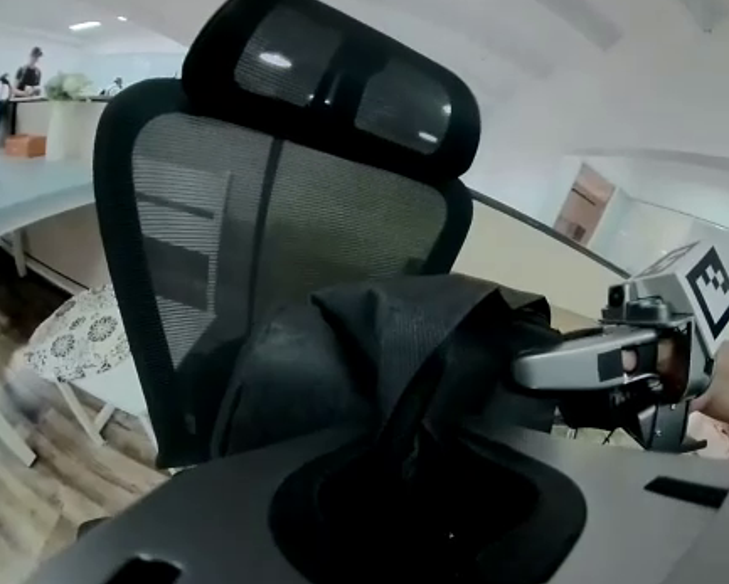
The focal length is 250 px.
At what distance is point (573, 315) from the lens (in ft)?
2.831

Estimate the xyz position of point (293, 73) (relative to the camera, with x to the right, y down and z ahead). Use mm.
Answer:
(-88, -240, 231)

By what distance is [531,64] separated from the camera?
2.364m

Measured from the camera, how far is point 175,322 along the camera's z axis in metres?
0.302

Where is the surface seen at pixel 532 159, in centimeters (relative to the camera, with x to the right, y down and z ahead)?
(242.6, -201.5, 297.8)

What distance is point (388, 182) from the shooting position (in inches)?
14.33

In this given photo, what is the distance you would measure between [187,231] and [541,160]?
4.233m

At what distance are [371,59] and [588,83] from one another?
3.856 m

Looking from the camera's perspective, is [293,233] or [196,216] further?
[293,233]

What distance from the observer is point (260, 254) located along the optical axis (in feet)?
1.099

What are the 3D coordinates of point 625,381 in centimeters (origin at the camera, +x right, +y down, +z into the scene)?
(16.7, 6.1, 10.8)

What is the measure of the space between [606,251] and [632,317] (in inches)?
185.98

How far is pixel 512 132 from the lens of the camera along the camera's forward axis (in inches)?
119.91

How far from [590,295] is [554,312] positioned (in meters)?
0.240

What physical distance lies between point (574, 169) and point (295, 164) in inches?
166.48

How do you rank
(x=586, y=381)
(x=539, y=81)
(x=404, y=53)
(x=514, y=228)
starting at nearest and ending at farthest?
(x=586, y=381), (x=404, y=53), (x=514, y=228), (x=539, y=81)

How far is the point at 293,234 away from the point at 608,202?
15.772 feet

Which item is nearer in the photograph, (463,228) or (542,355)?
(542,355)

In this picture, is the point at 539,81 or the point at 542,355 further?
the point at 539,81

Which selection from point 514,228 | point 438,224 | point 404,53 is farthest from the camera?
point 514,228

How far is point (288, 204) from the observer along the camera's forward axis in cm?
32.5

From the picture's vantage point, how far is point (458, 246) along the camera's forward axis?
1.409ft

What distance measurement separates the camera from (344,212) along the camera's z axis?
36.2 centimetres
